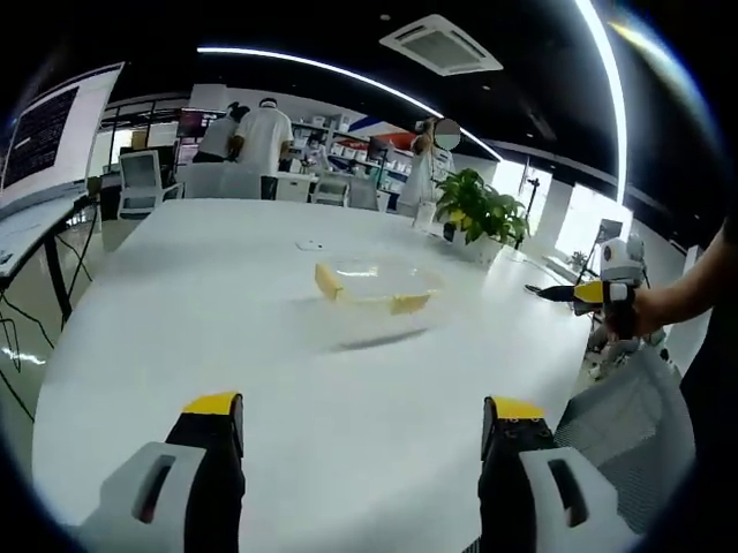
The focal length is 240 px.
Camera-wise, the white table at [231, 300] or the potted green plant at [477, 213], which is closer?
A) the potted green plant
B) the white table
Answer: B)
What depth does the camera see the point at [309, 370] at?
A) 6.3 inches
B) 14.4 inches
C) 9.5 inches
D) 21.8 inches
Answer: C)
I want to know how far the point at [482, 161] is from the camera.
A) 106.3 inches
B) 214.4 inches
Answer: B)
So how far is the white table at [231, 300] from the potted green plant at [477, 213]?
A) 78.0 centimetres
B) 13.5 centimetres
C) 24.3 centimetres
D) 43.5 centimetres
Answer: A)
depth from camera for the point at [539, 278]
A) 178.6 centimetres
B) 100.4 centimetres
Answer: B)
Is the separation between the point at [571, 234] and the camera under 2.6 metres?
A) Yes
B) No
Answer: B)
